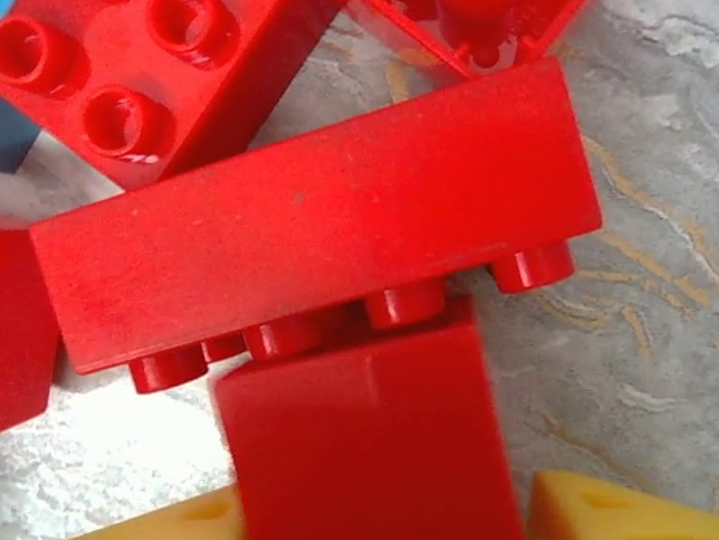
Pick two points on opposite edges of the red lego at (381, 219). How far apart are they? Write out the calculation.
Real size ≈ 6.2 cm
Opposite edges: (58, 314), (584, 160)
Size in the image = √((584 - 58)² + (314 - 160)²) = 548 px
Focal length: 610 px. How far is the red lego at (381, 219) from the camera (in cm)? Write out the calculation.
Distance = focal length × real size / size in the image = 610 × 6.2 / 548 = 6.9 cm
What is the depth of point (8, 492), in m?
0.11
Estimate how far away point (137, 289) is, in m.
0.07
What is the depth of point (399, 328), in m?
0.07
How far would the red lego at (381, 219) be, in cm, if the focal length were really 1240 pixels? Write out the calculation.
Distance = focal length × real size / size in the image = 1240 × 6.2 / 548 = 14.0 cm
